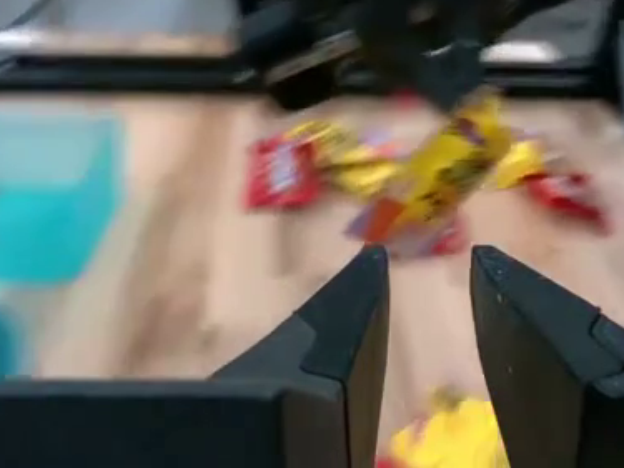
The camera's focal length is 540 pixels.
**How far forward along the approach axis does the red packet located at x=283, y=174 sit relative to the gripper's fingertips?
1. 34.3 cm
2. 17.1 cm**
1

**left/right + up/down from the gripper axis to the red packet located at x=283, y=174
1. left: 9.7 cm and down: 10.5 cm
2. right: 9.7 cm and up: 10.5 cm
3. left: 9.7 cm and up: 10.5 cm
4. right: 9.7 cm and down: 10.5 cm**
1

